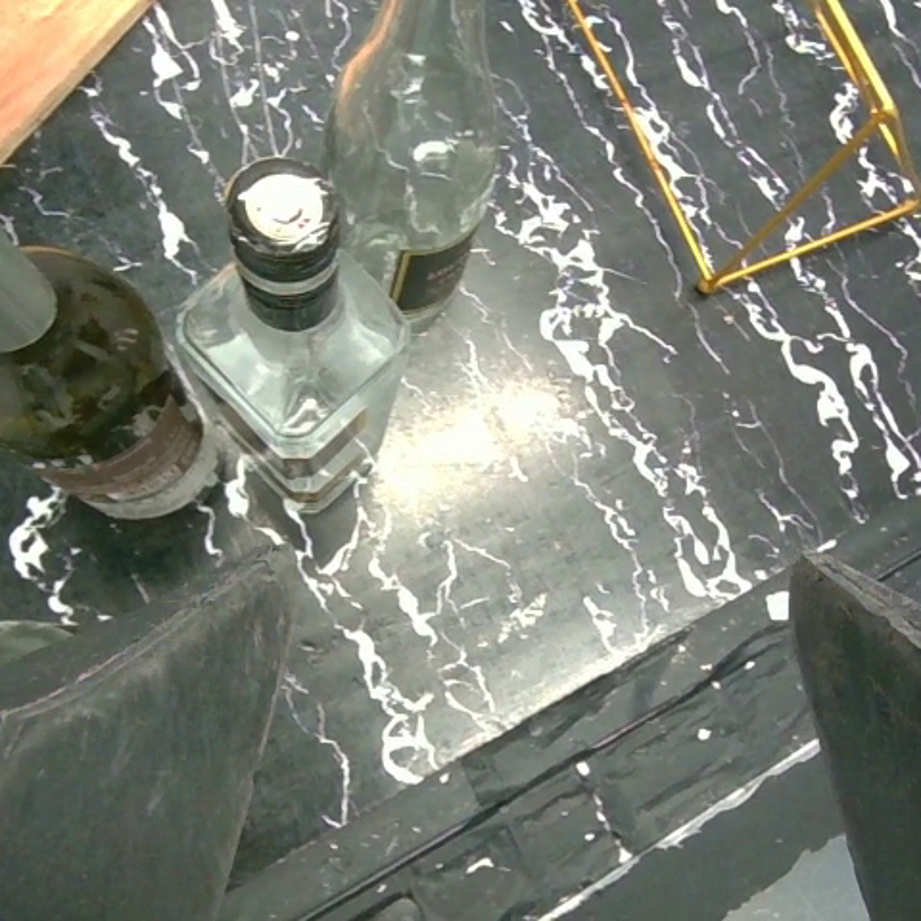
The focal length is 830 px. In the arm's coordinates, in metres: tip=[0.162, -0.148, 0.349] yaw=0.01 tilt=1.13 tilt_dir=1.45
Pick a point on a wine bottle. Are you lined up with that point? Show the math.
Wine bottle: pixel (45, 369)
Where the gripper would land, going straight down: (392, 633)
Offset right in the image ≈ -0.127 m
Offset up in the image ≈ 0.072 m
Image right, in the arm's axes = (cos(yaw), sin(yaw)) = (cos(0.01), sin(0.01)) = (1.000, 0.010)
Image up, in the arm's axes = (-sin(yaw), cos(yaw)) = (-0.010, 1.000)
Move = offset right · image right + offset up · image up = -0.127 · (1.000, 0.010) + 0.072 · (-0.010, 1.000) = (-0.128, 0.071) m
New position = tip + move = (0.162, -0.148) + (-0.128, 0.071) = (0.034, -0.077) m
Length of the move = √((-0.128)² + 0.071²) = 0.146 m
Lined up (within 0.02 m)? 0.146 ≥ 0.02, so no
